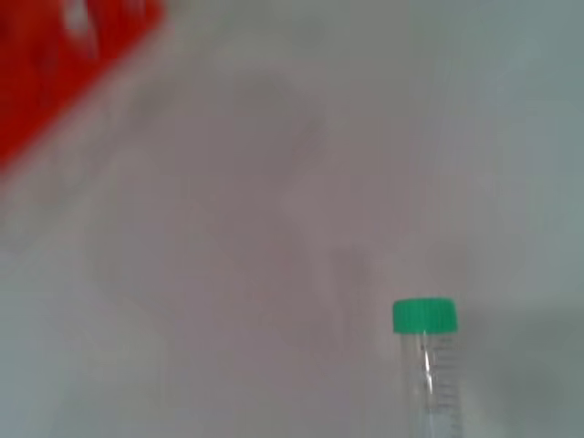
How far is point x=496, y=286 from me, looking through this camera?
Roughly 9.9 in.
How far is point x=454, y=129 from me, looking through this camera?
Roughly 11.1 in.
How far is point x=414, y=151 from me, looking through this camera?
Roughly 11.0 in.
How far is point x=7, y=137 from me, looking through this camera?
Roughly 11.7 in.
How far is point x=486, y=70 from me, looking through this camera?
Roughly 11.5 in.
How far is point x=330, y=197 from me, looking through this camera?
Roughly 10.8 in.
